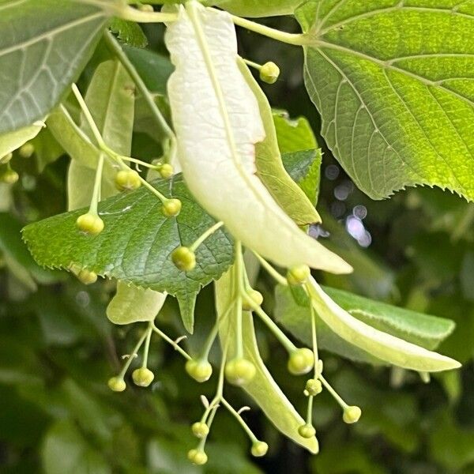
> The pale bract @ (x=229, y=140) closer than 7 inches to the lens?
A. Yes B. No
B. No
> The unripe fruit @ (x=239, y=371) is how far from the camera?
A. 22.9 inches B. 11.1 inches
B. 11.1 inches
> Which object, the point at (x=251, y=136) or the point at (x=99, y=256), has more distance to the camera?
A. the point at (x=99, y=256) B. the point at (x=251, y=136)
A. the point at (x=99, y=256)
